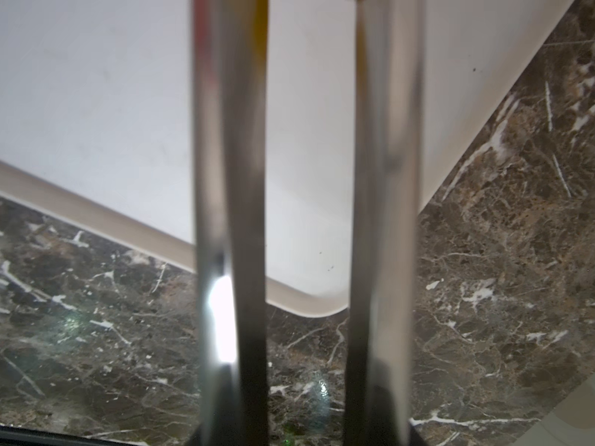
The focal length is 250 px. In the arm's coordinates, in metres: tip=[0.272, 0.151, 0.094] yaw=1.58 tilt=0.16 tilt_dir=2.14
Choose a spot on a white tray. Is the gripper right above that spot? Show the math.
White tray: pixel (71, 76)
Where the gripper would land: (290, 253)
Gap right in the picture ≈ -0.105 m
Gap up in the picture ≈ 0.098 m
Picture right, in the arm's axes = (cos(yaw), sin(yaw)) = (cos(1.58), sin(1.58)) = (-0.009, 1.000)
Picture up, in the arm's axes = (-sin(yaw), cos(yaw)) = (-1.000, -0.009)
Move = gap right × picture right + gap up × picture up = -0.105 × (-0.009, 1.000) + 0.098 × (-1.000, -0.009) = (-0.097, -0.106) m
New position = tip + move = (0.272, 0.151) + (-0.097, -0.106) = (0.175, 0.045) m
Distance to move = √((-0.097)² + (-0.106)²) = 0.144 m
Lined up (within 0.02 m)? 0.144 ≥ 0.02, so no
